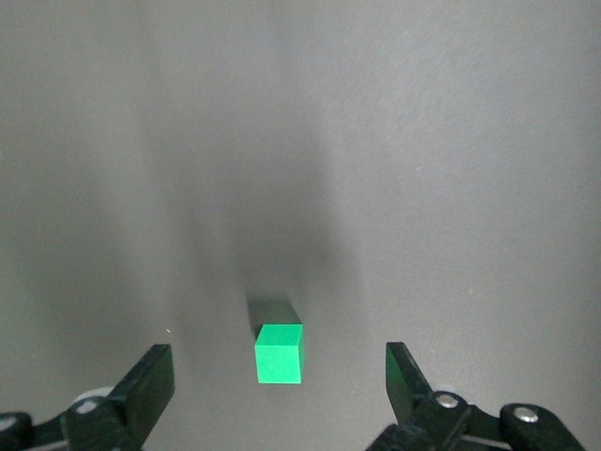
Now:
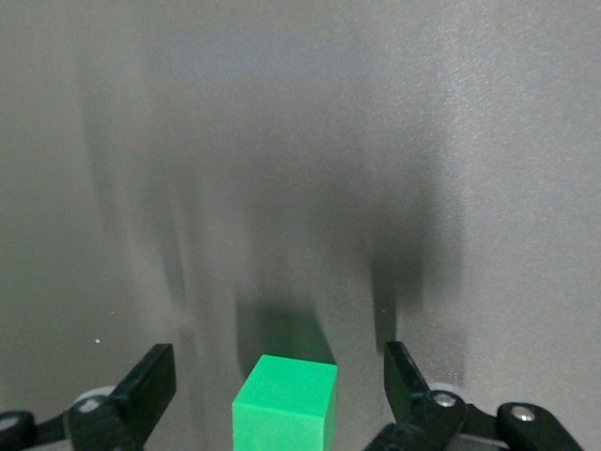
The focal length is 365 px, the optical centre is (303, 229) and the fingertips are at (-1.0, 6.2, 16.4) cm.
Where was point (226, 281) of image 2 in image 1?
[236, 277]
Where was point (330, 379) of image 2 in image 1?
[300, 331]
